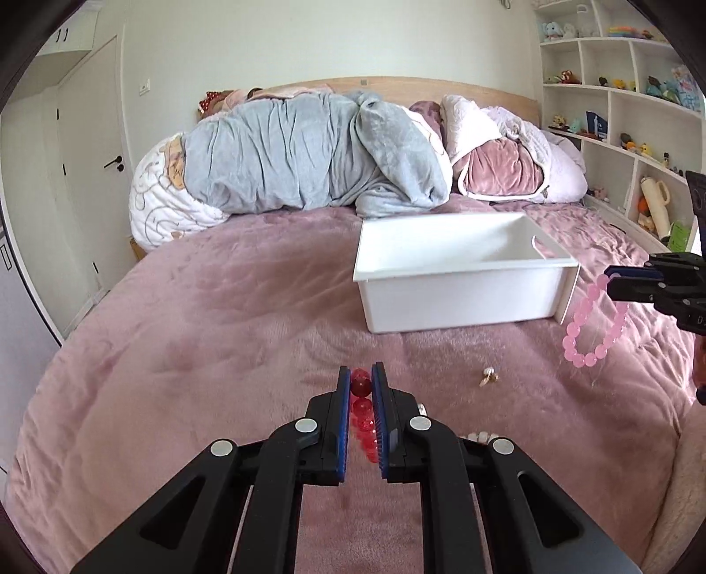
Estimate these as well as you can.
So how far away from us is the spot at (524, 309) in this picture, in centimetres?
Estimated at 32.0 centimetres.
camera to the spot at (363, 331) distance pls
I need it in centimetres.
Maybe 37.0 centimetres.
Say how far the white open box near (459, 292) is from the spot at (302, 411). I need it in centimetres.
Roughly 22.8 centimetres.
